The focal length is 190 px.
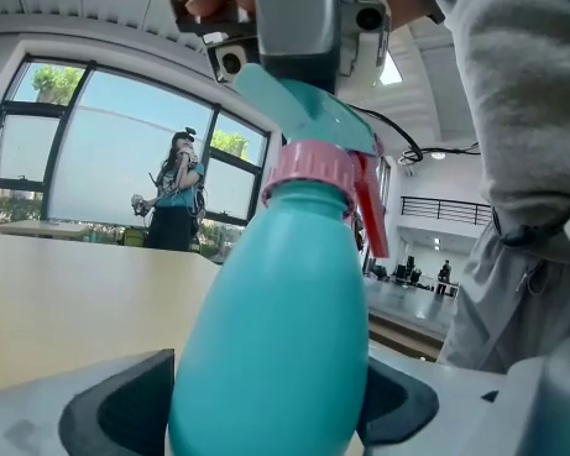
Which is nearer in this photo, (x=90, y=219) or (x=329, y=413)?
(x=329, y=413)

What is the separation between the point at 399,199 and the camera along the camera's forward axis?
25.480ft

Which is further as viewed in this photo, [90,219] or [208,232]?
[208,232]

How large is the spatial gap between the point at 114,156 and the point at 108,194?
1.465 ft

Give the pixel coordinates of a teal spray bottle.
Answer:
(271, 365)

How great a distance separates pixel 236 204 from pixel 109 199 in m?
1.68

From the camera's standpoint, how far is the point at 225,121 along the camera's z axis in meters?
2.50

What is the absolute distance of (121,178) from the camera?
64.66 inches

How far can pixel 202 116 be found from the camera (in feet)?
7.43

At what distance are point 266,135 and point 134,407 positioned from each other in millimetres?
3382

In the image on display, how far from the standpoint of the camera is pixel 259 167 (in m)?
2.93

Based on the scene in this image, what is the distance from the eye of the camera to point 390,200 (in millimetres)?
7262

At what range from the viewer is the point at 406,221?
755.7 centimetres

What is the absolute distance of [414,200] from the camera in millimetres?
7384

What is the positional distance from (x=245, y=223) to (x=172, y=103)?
195.8 cm

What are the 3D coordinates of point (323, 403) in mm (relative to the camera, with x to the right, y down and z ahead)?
(18, 67, 54)

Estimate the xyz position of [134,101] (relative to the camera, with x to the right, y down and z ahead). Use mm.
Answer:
(-1692, -1603, 1635)

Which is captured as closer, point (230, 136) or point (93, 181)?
point (93, 181)
